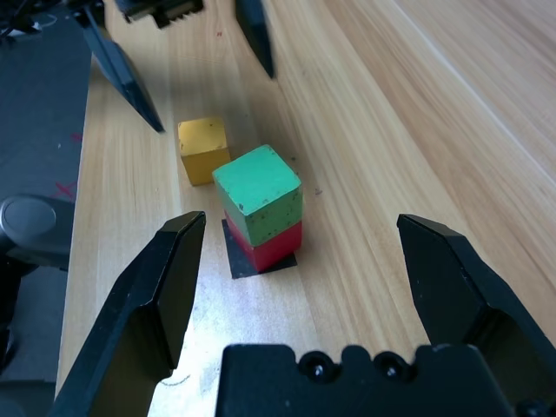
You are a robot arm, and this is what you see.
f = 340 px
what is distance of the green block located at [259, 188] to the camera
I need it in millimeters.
It's roughly 202 millimeters from the lens.
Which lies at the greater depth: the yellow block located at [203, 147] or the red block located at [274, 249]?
That's the yellow block.
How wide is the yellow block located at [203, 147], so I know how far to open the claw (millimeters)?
It's about 38 millimeters across.
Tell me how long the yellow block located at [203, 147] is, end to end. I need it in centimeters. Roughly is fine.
Roughly 6 centimeters at its longest.
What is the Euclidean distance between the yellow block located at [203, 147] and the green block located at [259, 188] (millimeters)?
Looks like 99 millimeters.
